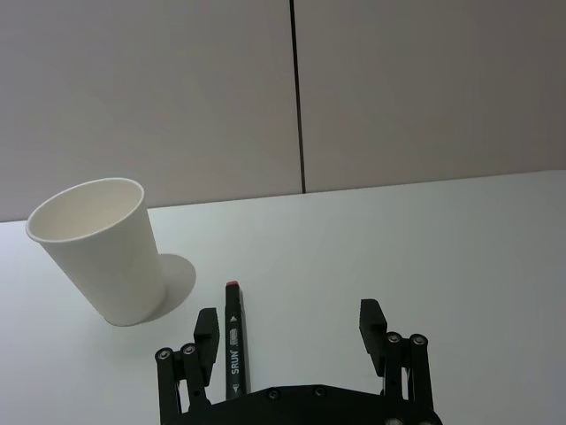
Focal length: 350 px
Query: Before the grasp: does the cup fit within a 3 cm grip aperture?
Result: No
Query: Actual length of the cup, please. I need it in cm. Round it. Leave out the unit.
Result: 12
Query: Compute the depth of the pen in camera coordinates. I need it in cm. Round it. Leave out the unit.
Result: 24
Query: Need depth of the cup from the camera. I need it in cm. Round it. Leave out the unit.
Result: 28
